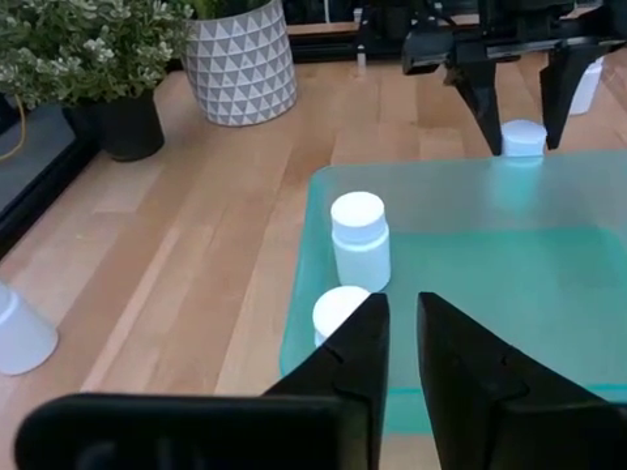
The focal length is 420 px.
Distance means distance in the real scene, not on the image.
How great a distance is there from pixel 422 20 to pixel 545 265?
47.8 cm

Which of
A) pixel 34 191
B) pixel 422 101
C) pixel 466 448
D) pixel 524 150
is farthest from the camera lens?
pixel 422 101

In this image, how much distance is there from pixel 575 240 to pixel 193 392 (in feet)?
1.014

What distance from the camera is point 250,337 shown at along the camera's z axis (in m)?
0.304

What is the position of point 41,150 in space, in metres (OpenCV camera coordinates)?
(-1.627, -0.506, 2.681)

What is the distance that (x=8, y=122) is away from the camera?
3.035m

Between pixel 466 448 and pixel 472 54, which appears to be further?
pixel 472 54

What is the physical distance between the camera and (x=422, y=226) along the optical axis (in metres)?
0.353

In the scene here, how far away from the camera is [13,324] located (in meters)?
0.293

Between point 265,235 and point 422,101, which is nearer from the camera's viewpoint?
point 265,235

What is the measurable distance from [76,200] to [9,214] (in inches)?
2.29

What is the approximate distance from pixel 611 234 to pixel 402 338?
7.86 inches

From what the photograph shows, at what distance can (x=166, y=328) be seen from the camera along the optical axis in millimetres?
322

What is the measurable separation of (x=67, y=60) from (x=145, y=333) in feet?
0.819

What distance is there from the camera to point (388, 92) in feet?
1.854

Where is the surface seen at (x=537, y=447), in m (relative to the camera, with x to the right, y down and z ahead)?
(0.024, 0.023, 0.043)

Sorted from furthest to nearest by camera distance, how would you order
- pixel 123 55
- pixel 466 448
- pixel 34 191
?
pixel 34 191 → pixel 123 55 → pixel 466 448

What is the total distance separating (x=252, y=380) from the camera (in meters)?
0.278

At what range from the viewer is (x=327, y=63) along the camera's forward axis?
26.05 inches

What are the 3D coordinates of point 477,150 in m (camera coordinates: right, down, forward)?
(0.175, -0.090, 0.437)

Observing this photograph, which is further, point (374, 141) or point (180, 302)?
point (374, 141)

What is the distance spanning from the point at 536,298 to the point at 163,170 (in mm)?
402

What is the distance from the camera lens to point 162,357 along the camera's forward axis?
0.994 feet
